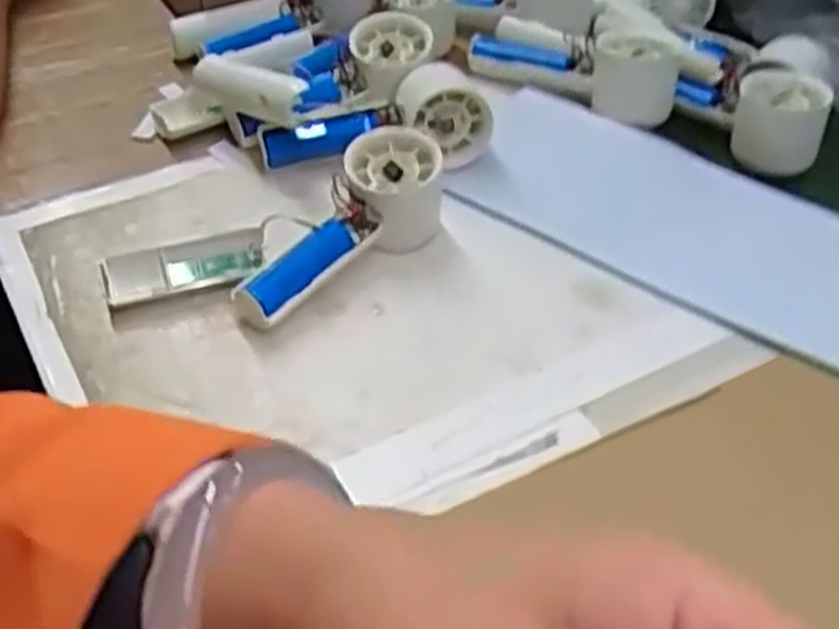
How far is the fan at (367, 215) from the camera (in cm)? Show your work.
Endpoints: (420, 130), (259, 329)
True size ≈ 15.0 cm
Apparent size = √((420 − 259)² + (329 − 130)²) = 256 px
Focal length ≈ 1000 px
Distance from the camera = focal length × true size ÷ apparent size = 1000 × 15.0 ÷ 256 = 58.6 cm
